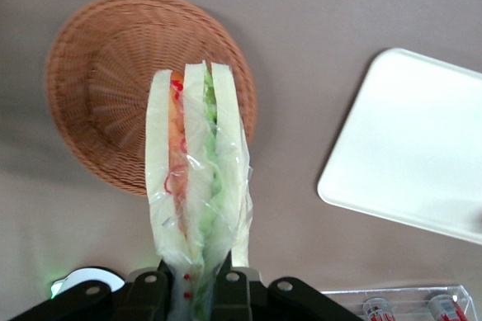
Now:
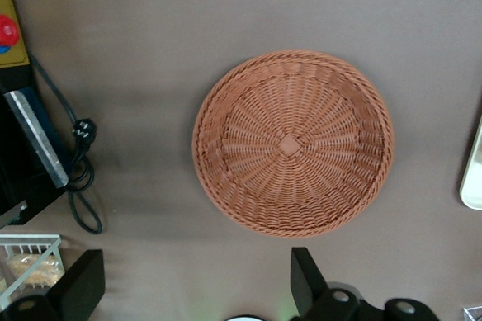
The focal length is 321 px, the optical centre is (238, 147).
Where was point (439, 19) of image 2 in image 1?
[326, 4]
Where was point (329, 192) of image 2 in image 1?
hidden
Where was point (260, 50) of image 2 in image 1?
out of view
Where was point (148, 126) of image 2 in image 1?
[6, 44]
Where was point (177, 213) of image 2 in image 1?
[33, 149]
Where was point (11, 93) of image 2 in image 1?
out of view
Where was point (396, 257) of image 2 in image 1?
[252, 235]
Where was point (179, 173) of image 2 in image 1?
[39, 106]
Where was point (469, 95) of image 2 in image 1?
[341, 90]
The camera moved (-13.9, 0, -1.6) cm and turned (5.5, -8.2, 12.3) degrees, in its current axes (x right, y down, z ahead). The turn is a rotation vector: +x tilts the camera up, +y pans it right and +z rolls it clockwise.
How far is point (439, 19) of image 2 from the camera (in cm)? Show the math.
In image 1: (326, 4)
Lens distortion: small
Corrected for the turn = (326, 4) rotated by (-5.5, 8.2, -12.3) degrees = (343, 14)
Shift in x = 343 − 439 = -96 px
Pixels from centre = 343 − 238 = 105 px
Depth = (focal length × move right − pixels from centre × move ahead) ÷ shift = (321 × (-13.9) − 105 × (-1.6)) ÷ (-96) = (-4461.9 − (-168)) ÷ (-96) = -4293.9 ÷ (-96) = 44.7 cm
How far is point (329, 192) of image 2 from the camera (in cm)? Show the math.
In image 1: hidden, so can't triangulate
Estimated depth ≈ 52.8 cm
